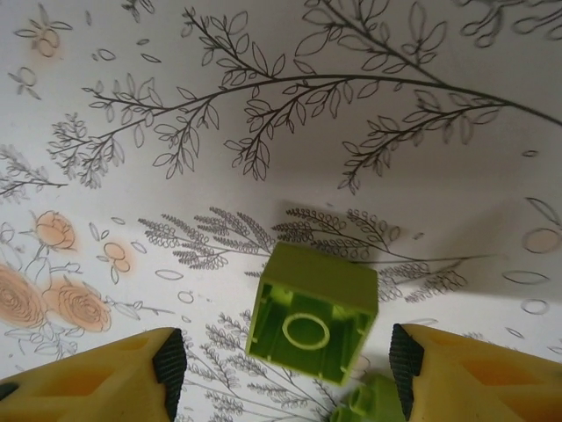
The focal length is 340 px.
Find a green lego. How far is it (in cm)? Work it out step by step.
Pixel: (317, 299)
Edge pixels: (295, 369), (331, 255)
Apparent size = √((331 − 295)² + (369 − 255)²) = 120 px
Real size ≈ 3.6 cm
Depth = focal length × real size / apparent size = 340 × 3.6 / 120 = 10.2 cm
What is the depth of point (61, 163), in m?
0.118
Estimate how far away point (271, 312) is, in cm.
11.2
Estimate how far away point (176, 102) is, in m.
0.098
